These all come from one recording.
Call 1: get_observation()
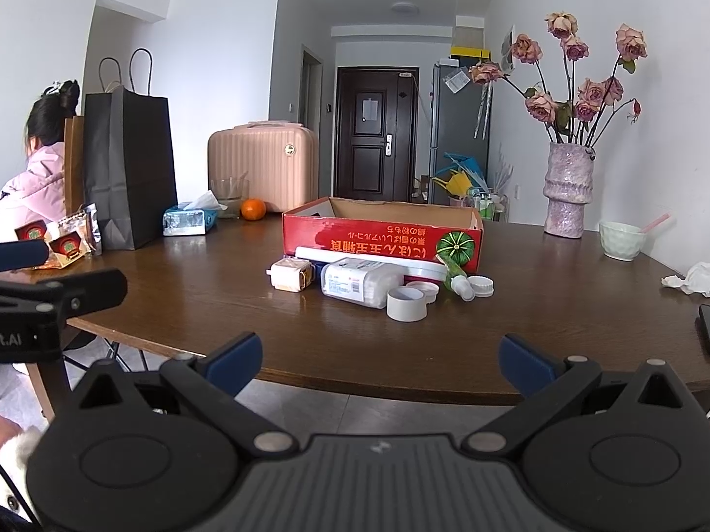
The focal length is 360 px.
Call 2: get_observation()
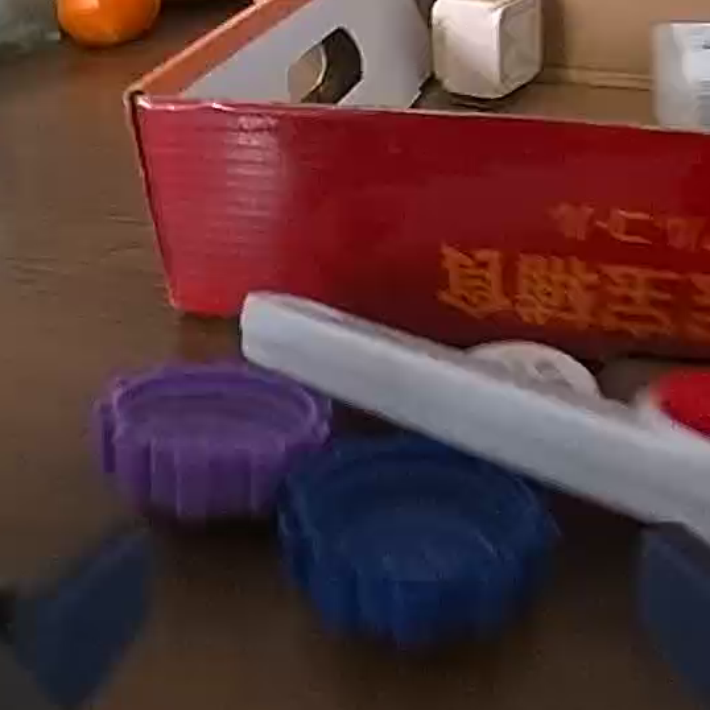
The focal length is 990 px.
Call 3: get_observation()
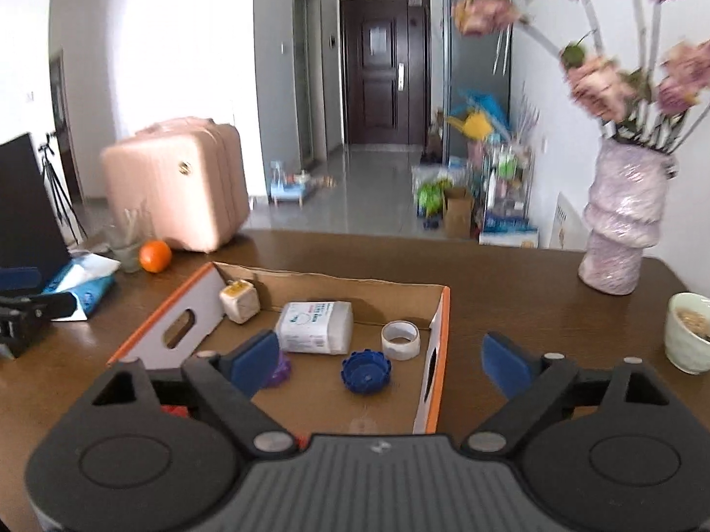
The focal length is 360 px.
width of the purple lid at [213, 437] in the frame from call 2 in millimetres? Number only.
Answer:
53
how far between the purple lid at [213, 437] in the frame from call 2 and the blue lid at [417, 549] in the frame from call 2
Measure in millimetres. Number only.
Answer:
56
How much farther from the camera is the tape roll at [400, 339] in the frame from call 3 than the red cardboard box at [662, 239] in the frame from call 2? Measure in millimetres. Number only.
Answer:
193
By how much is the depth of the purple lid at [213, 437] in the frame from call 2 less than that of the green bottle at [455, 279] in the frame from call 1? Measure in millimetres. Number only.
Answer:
253
